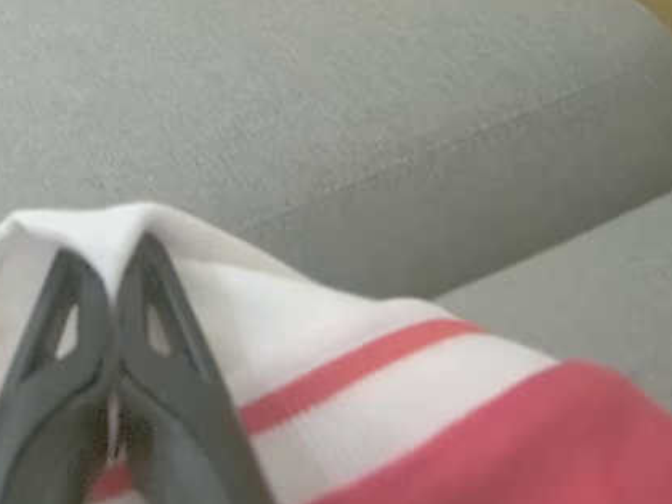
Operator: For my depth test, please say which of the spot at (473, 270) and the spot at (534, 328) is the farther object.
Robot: My answer is the spot at (473, 270).
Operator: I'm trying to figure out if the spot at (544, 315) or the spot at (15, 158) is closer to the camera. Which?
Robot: Looks like the spot at (544, 315).
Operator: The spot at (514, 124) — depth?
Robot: Roughly 44.1 cm.
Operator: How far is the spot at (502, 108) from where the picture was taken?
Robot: Looks like 44.1 cm.
